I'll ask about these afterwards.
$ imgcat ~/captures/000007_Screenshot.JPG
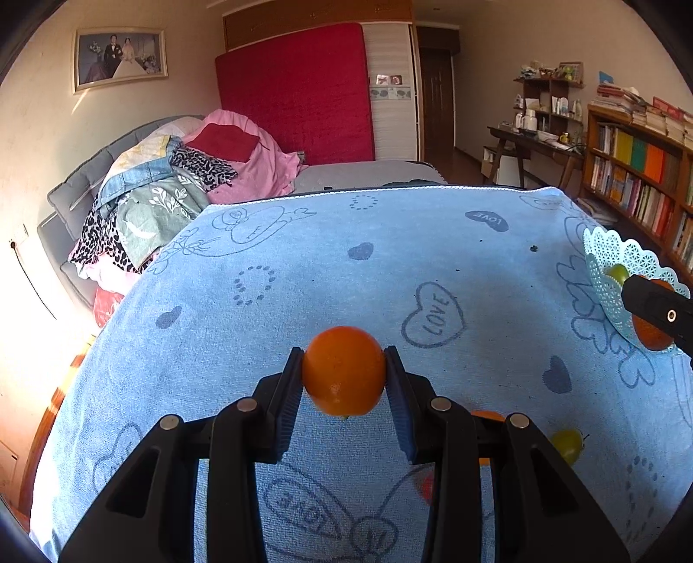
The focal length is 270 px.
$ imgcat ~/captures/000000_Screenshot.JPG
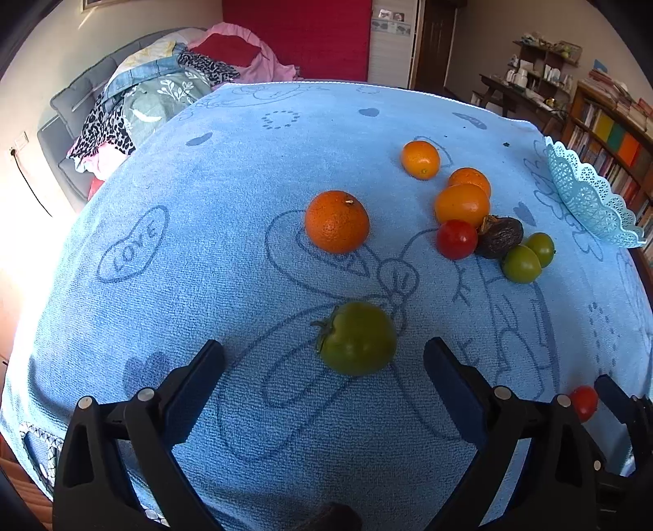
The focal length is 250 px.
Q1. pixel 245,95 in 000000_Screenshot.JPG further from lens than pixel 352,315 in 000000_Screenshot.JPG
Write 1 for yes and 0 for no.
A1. 1

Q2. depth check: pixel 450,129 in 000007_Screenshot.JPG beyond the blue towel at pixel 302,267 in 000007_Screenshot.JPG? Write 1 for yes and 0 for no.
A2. 1

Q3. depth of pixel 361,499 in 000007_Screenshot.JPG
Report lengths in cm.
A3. 11.8 cm

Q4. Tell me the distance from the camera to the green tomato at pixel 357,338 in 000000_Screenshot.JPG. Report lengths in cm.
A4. 9.6 cm

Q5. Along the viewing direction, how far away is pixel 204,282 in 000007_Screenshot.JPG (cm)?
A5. 29.0 cm

